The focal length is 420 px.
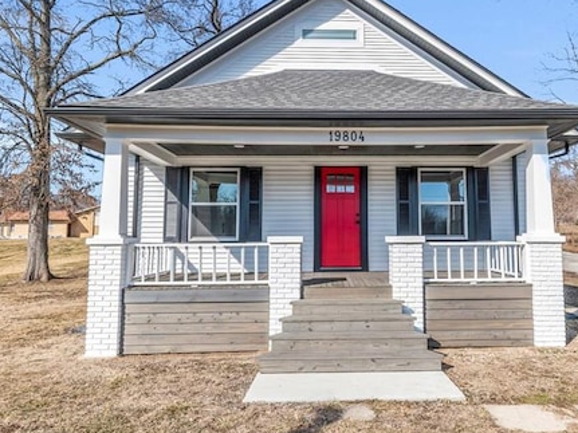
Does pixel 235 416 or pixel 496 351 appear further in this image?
pixel 496 351

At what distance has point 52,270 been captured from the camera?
62.4 feet

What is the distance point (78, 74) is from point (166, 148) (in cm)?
905

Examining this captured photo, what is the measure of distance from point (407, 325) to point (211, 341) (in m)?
2.81

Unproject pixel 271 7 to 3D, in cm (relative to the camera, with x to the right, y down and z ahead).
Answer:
(-35, -440, 880)

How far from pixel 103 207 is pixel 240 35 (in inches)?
190

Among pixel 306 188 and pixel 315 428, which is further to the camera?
pixel 306 188

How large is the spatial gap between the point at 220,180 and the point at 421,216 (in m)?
4.19

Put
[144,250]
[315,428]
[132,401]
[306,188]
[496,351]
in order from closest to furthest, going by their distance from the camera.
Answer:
[315,428], [132,401], [496,351], [144,250], [306,188]

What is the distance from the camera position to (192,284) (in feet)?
21.8

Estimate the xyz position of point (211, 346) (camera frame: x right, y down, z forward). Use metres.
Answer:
(-1.09, 1.86, 6.36)

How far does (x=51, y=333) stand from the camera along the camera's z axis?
7900 millimetres

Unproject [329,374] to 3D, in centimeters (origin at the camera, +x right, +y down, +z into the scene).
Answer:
(50, 191, 517)

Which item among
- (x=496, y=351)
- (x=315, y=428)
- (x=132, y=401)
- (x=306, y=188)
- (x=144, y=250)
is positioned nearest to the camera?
(x=315, y=428)

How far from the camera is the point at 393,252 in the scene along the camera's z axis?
6.14 m

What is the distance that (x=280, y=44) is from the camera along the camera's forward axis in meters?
9.22

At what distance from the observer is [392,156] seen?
27.4ft

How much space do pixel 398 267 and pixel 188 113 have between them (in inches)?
148

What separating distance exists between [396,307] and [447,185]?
12.1ft

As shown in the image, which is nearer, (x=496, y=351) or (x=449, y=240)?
(x=496, y=351)

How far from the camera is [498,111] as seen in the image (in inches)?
230

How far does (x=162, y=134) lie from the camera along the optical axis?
6574 mm

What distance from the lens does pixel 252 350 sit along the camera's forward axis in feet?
20.7
